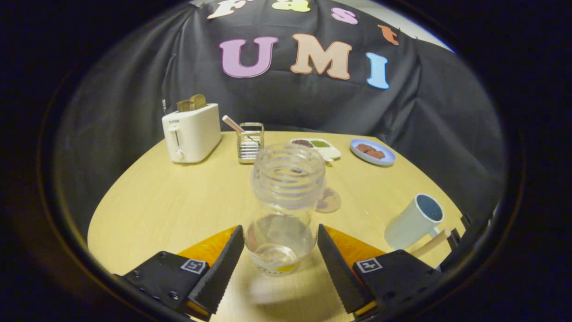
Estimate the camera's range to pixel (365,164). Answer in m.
0.477 m from the camera.
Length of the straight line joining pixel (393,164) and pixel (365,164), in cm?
approx 16.4 cm
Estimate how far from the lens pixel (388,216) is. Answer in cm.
Around 26.0 cm.
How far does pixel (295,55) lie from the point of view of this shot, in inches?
I'd say 23.1 in.
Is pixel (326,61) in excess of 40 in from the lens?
no
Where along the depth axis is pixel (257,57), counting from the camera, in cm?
57.3 cm.
